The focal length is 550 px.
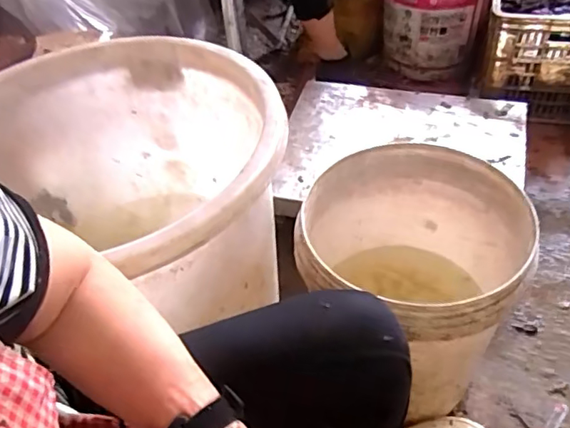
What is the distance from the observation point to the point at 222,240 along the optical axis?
615 mm

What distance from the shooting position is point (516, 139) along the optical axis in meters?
1.195

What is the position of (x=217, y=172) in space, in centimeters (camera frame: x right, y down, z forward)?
(-11.4, -6.7, 95.2)

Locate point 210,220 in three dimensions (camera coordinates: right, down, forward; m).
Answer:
(-0.073, 0.008, 0.543)

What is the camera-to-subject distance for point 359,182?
83.2 centimetres

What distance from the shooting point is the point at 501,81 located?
1.419 m

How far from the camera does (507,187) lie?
757 mm

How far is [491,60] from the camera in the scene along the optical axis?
139.3cm

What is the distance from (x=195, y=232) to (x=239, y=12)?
26.67 inches

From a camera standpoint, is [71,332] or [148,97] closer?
[71,332]

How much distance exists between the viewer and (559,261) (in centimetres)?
110.6

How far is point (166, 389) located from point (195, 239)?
0.633ft

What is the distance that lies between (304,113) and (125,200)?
0.519m

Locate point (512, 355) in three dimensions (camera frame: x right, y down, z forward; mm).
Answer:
(412, 257, 956)

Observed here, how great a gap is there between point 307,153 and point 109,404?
2.829 feet

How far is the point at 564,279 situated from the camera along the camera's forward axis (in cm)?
106.8

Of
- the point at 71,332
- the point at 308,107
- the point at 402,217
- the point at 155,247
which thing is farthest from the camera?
the point at 308,107

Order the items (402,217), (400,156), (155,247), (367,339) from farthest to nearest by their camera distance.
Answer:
(402,217) → (400,156) → (155,247) → (367,339)

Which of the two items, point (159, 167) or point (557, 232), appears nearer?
point (159, 167)

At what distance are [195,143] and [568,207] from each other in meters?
0.836

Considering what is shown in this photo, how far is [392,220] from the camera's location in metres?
0.909

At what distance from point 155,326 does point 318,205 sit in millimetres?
436

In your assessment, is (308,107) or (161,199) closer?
(161,199)
